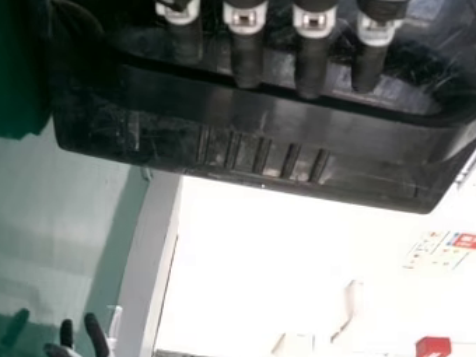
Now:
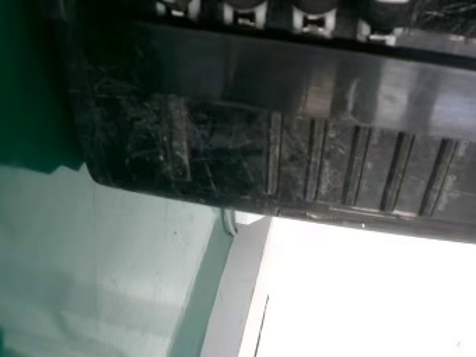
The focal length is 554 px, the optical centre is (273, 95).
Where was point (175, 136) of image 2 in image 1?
[130, 119]
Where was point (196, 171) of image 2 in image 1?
[144, 144]
